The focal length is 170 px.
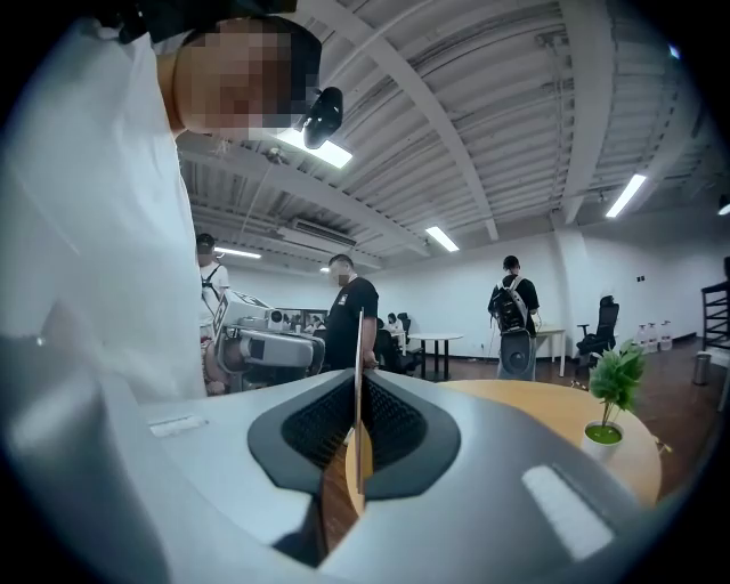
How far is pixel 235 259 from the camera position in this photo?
3.969m

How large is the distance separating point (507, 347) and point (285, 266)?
532.8 cm

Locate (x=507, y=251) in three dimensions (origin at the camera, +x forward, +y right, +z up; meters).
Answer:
(3.194, 3.187, 0.787)

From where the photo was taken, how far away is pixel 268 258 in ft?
15.079

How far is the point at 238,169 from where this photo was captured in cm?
150.9

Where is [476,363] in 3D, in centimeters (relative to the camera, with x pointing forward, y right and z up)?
(323.0, 244.4, -170.5)

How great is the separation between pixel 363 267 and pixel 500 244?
4247 mm

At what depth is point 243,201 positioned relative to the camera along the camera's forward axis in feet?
8.039

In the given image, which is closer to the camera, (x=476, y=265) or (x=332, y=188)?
(x=332, y=188)

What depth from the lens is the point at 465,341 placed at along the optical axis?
12.097 feet

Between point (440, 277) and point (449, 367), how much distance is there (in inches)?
88.40

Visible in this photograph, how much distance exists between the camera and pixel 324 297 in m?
5.979

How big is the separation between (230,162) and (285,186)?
0.740m

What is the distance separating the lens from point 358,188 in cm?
246.2

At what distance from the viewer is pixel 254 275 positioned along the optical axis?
4605 mm

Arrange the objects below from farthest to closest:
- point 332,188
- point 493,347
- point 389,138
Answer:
point 493,347 → point 332,188 → point 389,138

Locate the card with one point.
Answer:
(357, 375)

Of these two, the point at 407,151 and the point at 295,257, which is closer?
the point at 407,151
